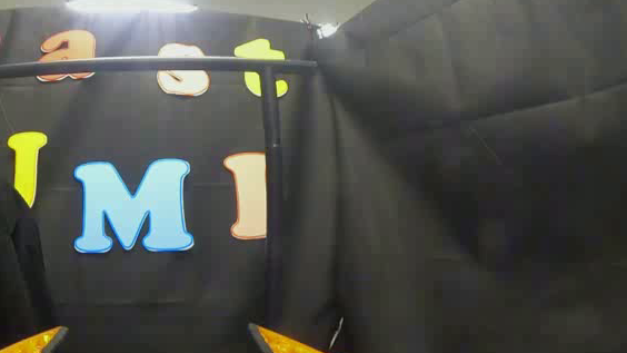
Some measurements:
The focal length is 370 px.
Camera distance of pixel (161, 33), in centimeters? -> Somewhere near 109.7 cm.
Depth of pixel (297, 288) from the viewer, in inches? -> It's about 42.6 in away.
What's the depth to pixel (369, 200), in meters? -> I'd say 1.078 m.
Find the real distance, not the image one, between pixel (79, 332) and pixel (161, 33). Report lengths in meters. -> Somewhere around 1.151 m.
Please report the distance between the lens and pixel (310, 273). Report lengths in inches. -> Around 43.4 in.
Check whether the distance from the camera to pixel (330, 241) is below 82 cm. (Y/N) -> N
